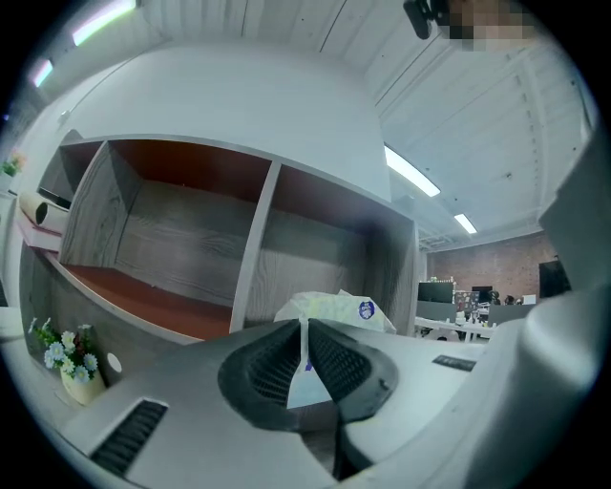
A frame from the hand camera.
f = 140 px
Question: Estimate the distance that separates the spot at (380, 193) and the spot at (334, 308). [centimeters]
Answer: 41 cm

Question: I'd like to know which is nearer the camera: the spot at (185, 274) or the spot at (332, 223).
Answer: the spot at (185, 274)

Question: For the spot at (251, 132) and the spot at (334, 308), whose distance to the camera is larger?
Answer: the spot at (251, 132)

